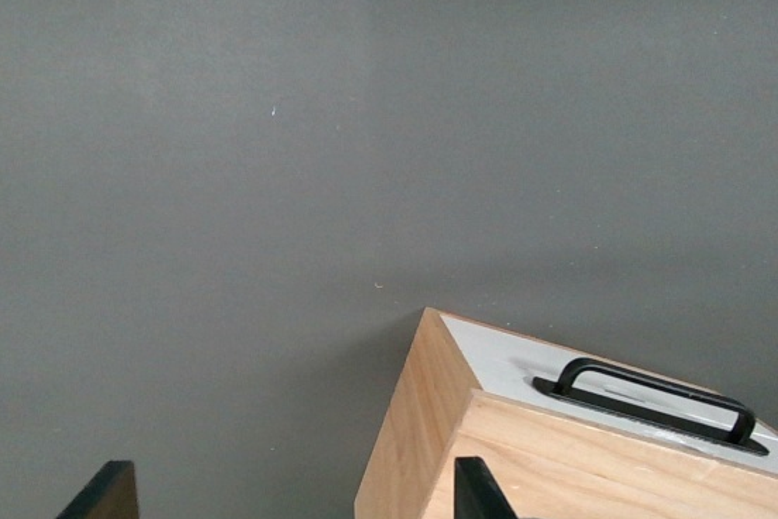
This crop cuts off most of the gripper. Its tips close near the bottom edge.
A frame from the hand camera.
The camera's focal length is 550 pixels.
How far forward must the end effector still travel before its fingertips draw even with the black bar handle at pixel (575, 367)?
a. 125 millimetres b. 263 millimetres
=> b. 263 millimetres
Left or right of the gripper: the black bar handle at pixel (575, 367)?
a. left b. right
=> b. right
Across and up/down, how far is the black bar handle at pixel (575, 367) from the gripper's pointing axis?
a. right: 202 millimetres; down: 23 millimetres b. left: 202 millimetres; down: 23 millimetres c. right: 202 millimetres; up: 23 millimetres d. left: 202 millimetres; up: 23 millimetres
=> a. right: 202 millimetres; down: 23 millimetres
